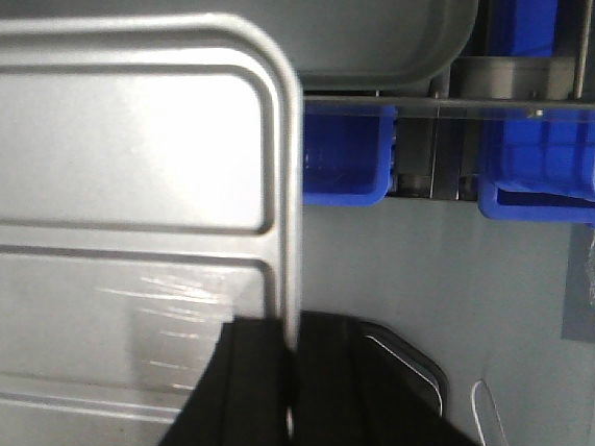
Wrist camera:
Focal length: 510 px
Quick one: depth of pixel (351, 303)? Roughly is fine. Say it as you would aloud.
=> one thousand ninety-six millimetres
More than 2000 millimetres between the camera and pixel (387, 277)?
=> no
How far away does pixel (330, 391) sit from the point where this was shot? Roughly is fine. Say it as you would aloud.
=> eighty-nine millimetres
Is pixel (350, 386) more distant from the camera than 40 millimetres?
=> yes
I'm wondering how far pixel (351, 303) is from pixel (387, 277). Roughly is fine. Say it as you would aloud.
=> ninety-four millimetres
